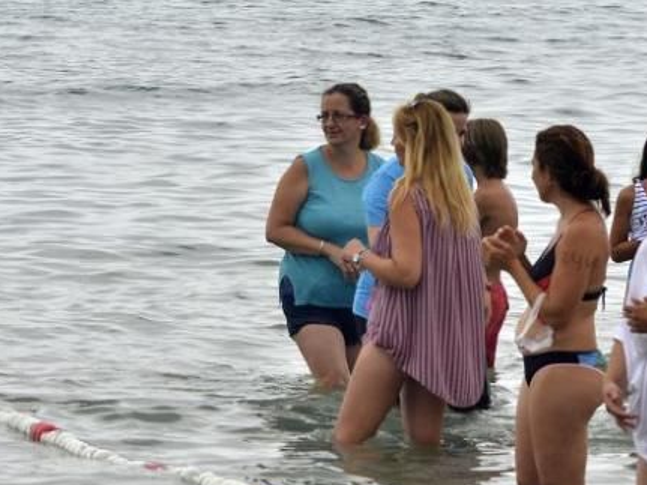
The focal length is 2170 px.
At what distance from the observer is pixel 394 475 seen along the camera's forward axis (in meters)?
9.76

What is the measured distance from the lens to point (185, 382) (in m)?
12.1

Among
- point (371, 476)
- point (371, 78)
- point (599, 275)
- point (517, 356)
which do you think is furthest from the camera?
point (371, 78)

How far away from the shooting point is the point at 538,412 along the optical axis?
27.3ft

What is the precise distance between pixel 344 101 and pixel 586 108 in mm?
15447

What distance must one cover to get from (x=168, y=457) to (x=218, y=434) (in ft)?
1.76

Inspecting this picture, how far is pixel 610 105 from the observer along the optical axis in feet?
82.4

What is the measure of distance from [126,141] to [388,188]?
12704 millimetres

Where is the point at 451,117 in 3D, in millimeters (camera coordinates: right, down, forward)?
(511, -500, 8758)

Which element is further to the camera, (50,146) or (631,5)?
(631,5)

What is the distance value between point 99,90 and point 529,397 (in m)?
17.9

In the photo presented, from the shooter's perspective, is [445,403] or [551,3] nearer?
[445,403]

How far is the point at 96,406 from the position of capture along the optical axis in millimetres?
11418

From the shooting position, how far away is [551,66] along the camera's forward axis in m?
29.4

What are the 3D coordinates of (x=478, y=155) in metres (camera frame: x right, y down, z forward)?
(0.64, -0.36, 9.08)

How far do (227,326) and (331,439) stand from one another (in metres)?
3.24

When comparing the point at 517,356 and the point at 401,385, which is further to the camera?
the point at 517,356

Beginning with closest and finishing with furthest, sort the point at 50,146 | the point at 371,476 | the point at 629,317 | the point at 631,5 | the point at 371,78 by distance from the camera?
the point at 629,317, the point at 371,476, the point at 50,146, the point at 371,78, the point at 631,5

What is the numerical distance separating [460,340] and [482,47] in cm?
2324

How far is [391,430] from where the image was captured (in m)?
10.4

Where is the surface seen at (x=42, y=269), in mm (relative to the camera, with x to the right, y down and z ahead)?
(-1983, 191, 15296)

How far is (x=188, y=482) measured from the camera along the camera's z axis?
31.8 ft

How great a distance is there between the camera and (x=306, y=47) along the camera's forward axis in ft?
103
